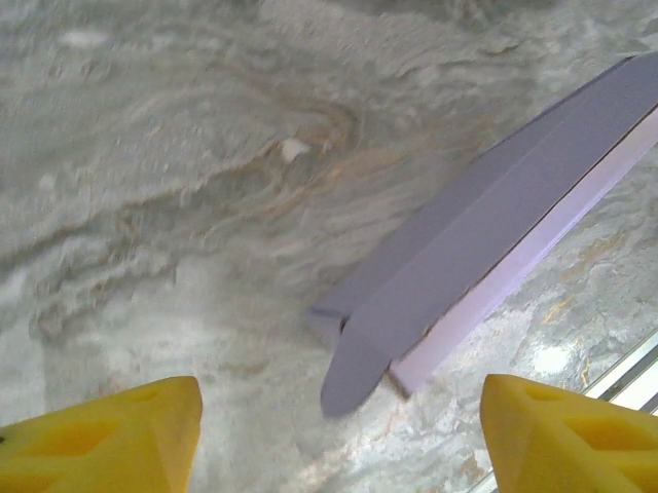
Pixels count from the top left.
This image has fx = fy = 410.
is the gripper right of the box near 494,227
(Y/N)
N.
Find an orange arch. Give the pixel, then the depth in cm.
Orange arch not found.
